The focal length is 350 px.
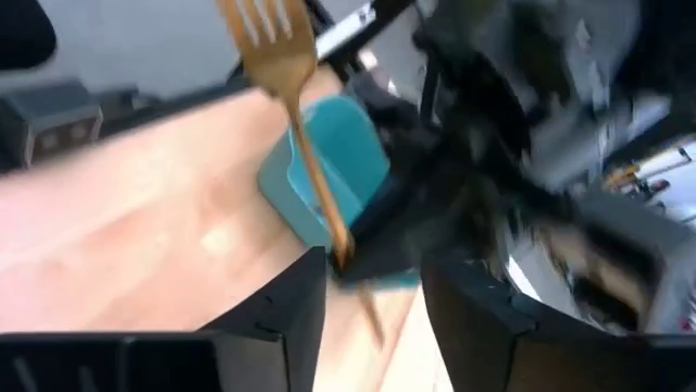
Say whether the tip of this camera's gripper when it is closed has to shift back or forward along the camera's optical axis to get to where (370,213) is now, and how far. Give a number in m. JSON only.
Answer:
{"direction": "forward", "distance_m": 0.066}

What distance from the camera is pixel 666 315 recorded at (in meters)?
0.117

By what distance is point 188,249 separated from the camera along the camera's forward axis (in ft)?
0.920

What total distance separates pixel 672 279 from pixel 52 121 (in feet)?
0.977

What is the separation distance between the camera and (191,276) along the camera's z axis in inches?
10.77

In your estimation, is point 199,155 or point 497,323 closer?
point 497,323

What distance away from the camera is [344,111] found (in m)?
0.412

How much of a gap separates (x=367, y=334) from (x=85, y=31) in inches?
54.44

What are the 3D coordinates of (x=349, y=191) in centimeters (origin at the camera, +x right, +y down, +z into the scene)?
(0.6, -0.9, 46.0)

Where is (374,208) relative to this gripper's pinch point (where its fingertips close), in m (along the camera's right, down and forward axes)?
(0.004, -0.013, 0.067)

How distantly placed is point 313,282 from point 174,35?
5.479ft

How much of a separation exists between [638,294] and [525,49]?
96 mm

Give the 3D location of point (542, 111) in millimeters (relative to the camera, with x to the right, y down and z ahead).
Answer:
(82, -36, 145)

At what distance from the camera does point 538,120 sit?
147 millimetres

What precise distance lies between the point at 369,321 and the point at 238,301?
0.159 meters

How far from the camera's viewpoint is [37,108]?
19.8cm

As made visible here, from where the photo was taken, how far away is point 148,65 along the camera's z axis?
1.276 m

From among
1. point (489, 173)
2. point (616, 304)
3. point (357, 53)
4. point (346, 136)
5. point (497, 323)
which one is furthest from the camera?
point (357, 53)

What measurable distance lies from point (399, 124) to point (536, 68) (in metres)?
0.084

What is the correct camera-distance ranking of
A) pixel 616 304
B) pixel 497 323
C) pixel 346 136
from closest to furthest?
1. pixel 497 323
2. pixel 616 304
3. pixel 346 136

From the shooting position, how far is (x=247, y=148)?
371 millimetres

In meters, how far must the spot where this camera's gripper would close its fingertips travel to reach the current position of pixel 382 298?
0.330

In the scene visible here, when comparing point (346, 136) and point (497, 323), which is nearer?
point (497, 323)

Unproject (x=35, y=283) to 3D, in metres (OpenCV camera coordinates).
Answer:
(-0.183, 0.051, 0.206)

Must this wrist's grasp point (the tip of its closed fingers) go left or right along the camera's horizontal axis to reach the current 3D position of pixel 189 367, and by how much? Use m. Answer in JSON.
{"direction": "left", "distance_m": 0.026}

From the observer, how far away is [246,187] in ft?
1.146

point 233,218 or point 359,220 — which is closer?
point 359,220
